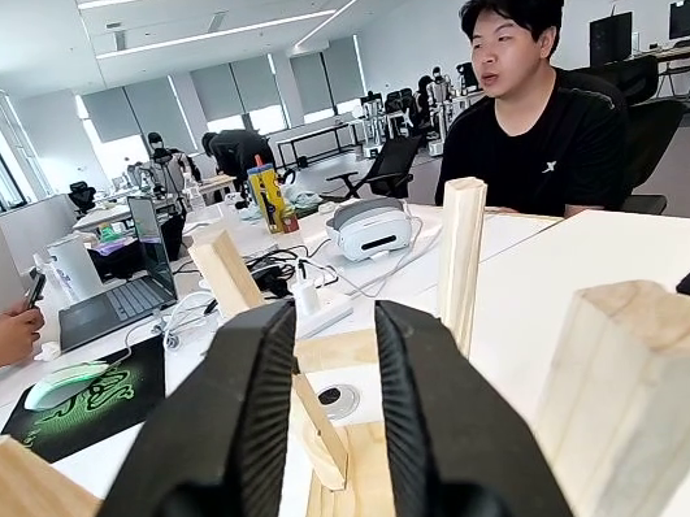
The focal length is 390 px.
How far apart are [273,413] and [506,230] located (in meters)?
0.790

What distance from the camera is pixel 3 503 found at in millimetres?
103

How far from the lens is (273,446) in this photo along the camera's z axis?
0.070 m

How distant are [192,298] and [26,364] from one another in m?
0.346

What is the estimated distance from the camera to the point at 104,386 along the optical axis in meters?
0.603

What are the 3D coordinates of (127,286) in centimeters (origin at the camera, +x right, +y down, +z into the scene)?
(-60.5, 7.9, 107.2)

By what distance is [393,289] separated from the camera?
0.668m

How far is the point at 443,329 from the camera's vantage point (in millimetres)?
78

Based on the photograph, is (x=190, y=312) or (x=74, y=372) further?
(x=190, y=312)

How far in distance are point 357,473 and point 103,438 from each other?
35.4 cm

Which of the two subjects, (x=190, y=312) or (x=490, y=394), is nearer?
(x=490, y=394)

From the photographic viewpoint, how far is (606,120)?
3.020 feet

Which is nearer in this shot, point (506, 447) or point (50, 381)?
point (506, 447)

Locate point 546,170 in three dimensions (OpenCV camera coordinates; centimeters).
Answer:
(47.9, -20.7, 97.6)

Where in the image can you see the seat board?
(355, 516)

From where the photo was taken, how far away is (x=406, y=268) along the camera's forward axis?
0.740m

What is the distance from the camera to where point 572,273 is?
573 mm

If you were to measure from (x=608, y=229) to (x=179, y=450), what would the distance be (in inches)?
30.76
